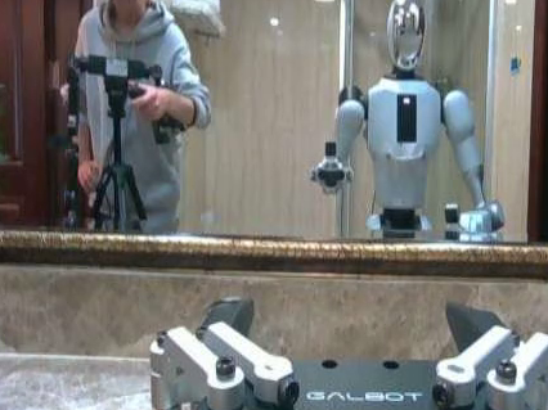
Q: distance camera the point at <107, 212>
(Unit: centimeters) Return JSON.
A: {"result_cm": 80.0}
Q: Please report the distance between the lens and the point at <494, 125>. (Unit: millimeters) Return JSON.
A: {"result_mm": 1072}
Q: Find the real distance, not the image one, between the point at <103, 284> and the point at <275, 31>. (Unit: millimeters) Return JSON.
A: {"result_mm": 2102}
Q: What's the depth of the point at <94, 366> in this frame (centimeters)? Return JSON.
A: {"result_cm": 43.3}
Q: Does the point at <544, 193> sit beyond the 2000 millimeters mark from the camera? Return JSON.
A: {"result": false}
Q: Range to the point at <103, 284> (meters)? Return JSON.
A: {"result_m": 0.448}
